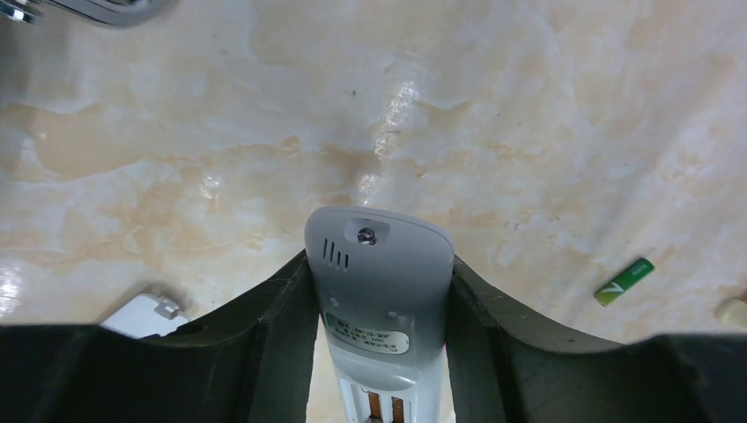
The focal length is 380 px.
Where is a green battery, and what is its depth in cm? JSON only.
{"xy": [624, 281], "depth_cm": 26.3}
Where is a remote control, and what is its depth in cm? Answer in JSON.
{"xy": [379, 291], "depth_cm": 11.2}
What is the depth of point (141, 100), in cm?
14.0
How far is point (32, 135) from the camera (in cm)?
13.6
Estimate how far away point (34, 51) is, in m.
0.126
